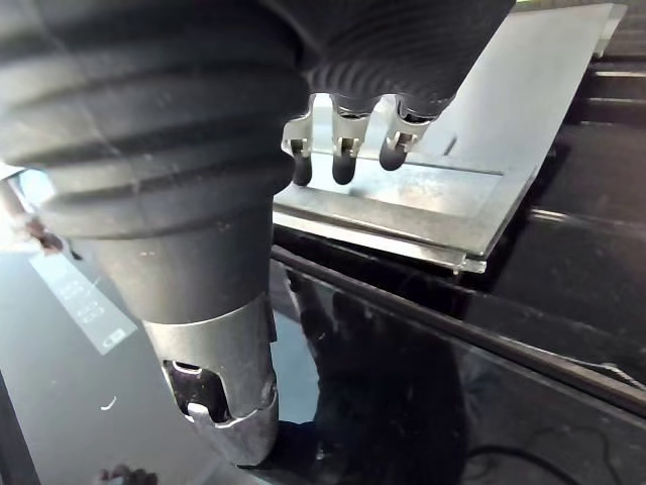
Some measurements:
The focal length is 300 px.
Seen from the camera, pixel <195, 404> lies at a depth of 73 mm.
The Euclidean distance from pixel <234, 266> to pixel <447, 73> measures 67 mm.
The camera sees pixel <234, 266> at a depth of 67 mm.
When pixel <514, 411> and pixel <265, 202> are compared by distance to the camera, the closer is pixel <265, 202>.
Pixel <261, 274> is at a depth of 74 mm.
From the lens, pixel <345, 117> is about 138 mm away.
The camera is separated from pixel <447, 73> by 72 mm.
